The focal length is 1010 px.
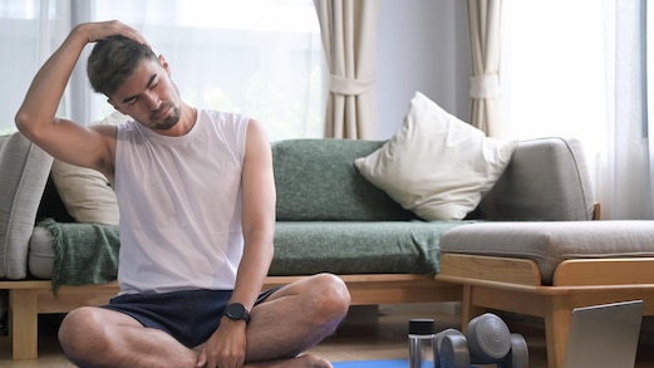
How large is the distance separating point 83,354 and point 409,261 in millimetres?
1562

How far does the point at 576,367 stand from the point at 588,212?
5.76 feet

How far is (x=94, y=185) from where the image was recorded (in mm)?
3632

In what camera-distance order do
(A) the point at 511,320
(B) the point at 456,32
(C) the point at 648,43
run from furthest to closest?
(B) the point at 456,32 → (A) the point at 511,320 → (C) the point at 648,43

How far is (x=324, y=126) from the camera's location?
16.3ft

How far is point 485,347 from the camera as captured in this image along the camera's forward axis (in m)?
2.75

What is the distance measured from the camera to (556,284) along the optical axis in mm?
2847

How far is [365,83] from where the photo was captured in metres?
5.03

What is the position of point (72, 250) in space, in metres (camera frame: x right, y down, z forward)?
(-0.84, 0.22, 3.31)

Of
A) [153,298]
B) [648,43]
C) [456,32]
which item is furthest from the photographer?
[456,32]

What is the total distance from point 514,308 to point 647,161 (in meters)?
1.02

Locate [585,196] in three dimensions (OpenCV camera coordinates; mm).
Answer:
(985, 48, 3845)

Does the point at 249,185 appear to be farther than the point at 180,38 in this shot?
No

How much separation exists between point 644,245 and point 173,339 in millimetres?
1420

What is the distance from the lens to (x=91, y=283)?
10.9 feet

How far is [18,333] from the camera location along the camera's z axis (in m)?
3.30

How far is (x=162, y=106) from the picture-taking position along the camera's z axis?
245cm

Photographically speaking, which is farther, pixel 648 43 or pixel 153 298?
pixel 648 43

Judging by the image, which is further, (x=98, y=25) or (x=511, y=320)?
(x=511, y=320)

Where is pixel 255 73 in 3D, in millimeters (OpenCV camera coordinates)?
(-351, -543, 4956)

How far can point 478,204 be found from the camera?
14.4 feet

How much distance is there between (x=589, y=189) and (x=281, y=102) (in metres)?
1.73

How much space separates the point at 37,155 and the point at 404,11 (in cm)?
254
